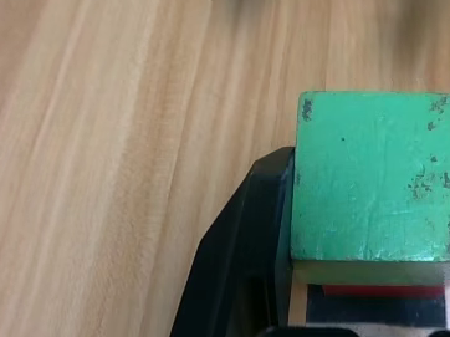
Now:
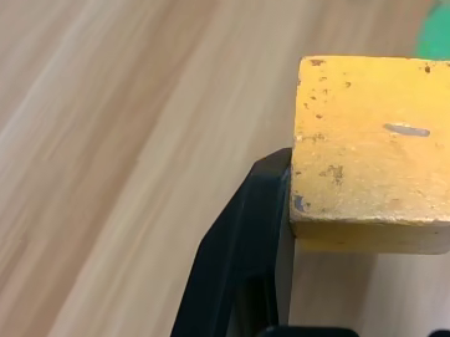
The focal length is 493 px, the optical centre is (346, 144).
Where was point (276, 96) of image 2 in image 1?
[117, 224]
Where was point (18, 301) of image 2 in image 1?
out of view
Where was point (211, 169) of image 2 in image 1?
out of view
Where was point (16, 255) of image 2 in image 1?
out of view
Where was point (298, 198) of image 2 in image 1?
moved
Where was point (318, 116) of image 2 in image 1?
moved
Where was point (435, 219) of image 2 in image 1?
moved
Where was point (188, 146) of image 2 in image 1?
out of view
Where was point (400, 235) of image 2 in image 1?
moved
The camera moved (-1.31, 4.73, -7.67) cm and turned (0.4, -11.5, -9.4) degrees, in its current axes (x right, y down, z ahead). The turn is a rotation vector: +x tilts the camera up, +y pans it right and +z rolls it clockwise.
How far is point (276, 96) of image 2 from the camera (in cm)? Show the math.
Same point in image 1: (117, 224)
Lens distortion: small
Corrected for the turn = (117, 224) rotated by (-0.4, 11.5, 9.4) degrees = (219, 194)
Disparity in y = 194 − 96 = 98 px
Pixels from centre = 194 − 144 = 50 px
Depth = (focal length × move down − pixels from centre × move ahead) / disparity = (493 × 4.73 − 50 × (-7.67)) / 98 = (2331.89 − (-383.5)) / 98 = 2715.39 / 98 = 27.7 cm
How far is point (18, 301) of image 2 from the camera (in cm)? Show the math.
Same point in image 1: out of view, so can't triangulate
Estimated depth ≈ 23.5 cm
